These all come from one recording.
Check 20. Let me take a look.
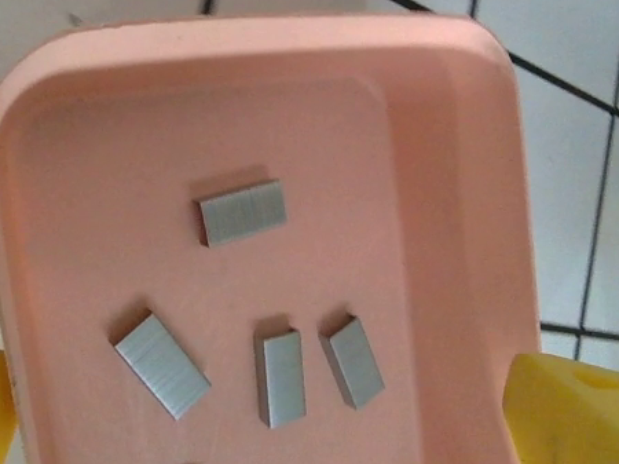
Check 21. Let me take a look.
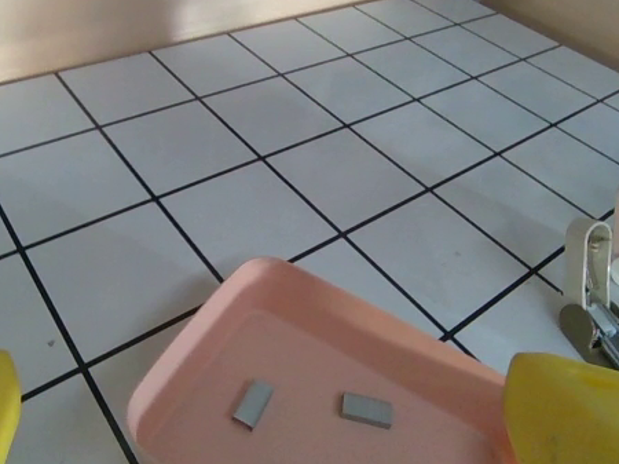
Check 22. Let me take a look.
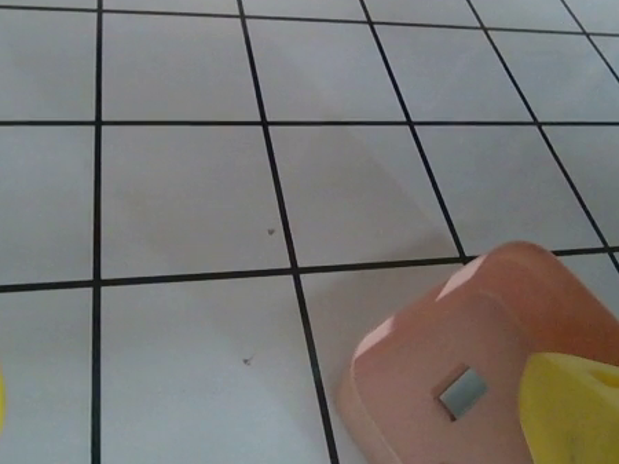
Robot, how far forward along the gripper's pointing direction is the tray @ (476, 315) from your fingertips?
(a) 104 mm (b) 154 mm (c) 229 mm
(b) 154 mm
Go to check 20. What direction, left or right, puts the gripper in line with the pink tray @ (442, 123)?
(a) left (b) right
(b) right
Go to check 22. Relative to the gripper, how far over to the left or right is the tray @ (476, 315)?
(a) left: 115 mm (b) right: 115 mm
(b) right: 115 mm
